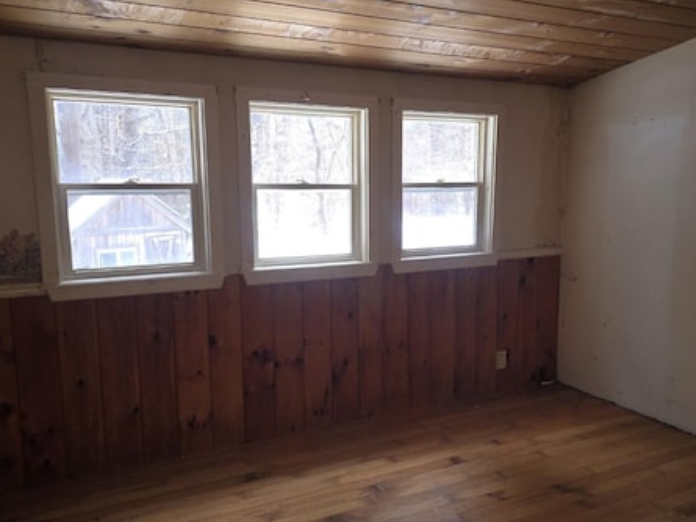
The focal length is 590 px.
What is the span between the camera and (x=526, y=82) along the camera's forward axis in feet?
13.3

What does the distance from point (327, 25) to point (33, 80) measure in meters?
1.40

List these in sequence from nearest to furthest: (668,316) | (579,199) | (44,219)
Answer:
(44,219) → (668,316) → (579,199)

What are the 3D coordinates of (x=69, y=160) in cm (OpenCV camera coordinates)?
(-137, -50, 307)

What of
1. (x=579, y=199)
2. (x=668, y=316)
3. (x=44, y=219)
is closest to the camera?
(x=44, y=219)

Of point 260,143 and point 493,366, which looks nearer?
point 260,143

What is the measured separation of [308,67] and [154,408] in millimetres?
2101

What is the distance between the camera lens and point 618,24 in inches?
122

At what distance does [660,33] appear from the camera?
3.27m

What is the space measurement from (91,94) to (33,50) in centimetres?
29

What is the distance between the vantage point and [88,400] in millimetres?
3184

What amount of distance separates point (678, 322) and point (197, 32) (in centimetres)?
315

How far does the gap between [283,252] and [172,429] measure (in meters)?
1.18

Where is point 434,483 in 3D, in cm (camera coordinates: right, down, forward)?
(44, 113, 295)

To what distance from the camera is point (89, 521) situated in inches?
109

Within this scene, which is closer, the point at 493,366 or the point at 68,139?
the point at 68,139

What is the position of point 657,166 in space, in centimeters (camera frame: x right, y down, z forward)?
(193, -59, 358)

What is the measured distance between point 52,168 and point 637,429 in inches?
142

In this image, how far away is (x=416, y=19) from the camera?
2.92 m

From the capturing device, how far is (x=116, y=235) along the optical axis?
3204mm

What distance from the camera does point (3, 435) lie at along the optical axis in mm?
3038

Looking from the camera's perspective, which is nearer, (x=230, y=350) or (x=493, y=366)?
(x=230, y=350)

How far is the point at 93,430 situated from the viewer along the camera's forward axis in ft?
10.5
